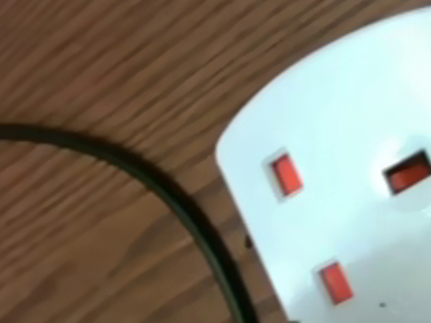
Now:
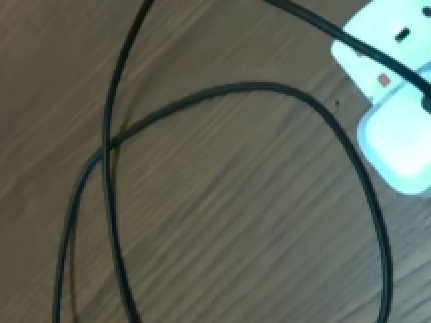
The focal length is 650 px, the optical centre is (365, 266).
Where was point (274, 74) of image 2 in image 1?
[131, 124]
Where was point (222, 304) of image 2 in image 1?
out of view
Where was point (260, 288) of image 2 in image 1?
out of view
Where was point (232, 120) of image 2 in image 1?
[48, 198]
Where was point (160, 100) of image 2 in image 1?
out of view
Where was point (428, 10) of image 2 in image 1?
out of view
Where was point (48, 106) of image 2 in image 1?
out of view
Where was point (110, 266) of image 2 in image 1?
out of view
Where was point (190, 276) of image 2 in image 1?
out of view
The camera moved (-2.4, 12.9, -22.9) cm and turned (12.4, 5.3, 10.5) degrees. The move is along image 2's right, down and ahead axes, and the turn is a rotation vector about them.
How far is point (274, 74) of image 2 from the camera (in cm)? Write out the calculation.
In image 1: (131, 124)
Lens distortion: small
Corrected for the turn = (131, 124) rotated by (-12.4, -5.3, -10.5) degrees = (55, 315)
Disparity in y = 315 - 74 = 241 px
Pixels from centre = 315 - 266 = 49 px
Depth = (focal length * move down - pixels from centre * move ahead) / disparity = (650 * 12.9 - 49 * (-22.9)) / 241 = (8385 - (-1122.1)) / 241 = 9507.1 / 241 = 39.4 cm
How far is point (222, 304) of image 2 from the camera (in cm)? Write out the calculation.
In image 1: out of view, so can't triangulate
Estimated depth ~ 40.6 cm
